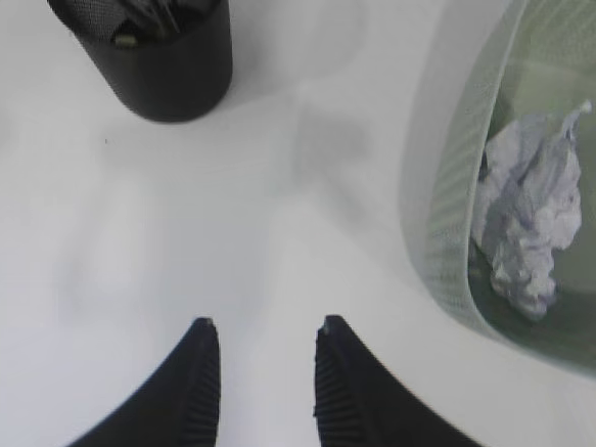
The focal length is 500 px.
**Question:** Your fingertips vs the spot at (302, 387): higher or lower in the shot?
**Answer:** higher

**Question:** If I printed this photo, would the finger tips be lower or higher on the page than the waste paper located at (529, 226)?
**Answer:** lower

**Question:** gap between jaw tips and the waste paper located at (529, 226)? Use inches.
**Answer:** 8.0 inches

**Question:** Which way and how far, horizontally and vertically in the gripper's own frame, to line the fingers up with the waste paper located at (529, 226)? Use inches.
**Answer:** right: 5.6 inches, down: 1.5 inches

